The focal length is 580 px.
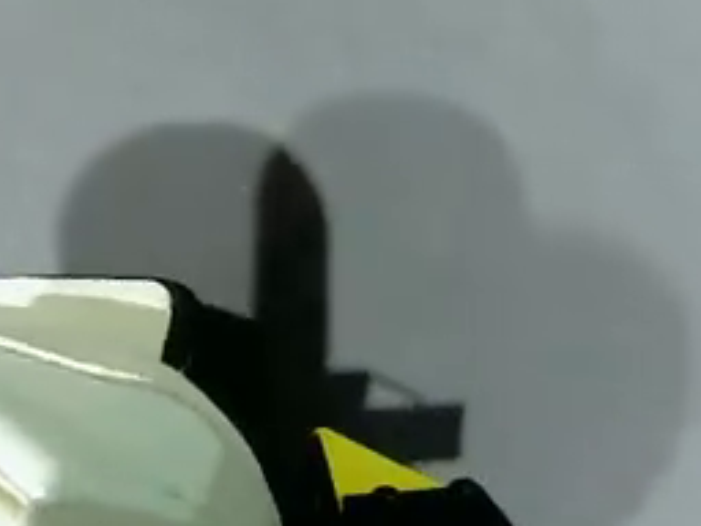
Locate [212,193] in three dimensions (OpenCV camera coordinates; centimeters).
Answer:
(-3.5, -1.8, 14.5)

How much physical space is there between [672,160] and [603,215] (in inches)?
1.38

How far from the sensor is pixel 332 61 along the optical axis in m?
0.15

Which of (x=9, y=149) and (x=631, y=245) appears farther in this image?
(x=631, y=245)

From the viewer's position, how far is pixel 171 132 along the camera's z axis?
0.470ft

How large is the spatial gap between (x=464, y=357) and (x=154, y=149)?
10.0 centimetres

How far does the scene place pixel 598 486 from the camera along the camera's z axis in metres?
0.16

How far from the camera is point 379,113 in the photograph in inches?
5.98

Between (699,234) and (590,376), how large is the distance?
6.2cm

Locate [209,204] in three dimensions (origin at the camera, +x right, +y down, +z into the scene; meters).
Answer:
(-0.036, -0.015, 0.145)

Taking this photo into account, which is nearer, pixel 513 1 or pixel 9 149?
pixel 9 149

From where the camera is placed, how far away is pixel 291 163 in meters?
0.15

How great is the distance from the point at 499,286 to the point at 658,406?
0.242 feet

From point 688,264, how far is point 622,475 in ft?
0.23

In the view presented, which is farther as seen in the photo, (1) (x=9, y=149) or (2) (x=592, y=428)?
(2) (x=592, y=428)

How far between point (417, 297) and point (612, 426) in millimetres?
78

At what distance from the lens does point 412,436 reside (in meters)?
0.15

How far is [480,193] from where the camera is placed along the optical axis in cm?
15.6

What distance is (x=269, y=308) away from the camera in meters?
0.15

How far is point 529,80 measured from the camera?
6.26 inches

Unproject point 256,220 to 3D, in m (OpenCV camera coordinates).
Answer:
(-0.024, -0.011, 0.147)
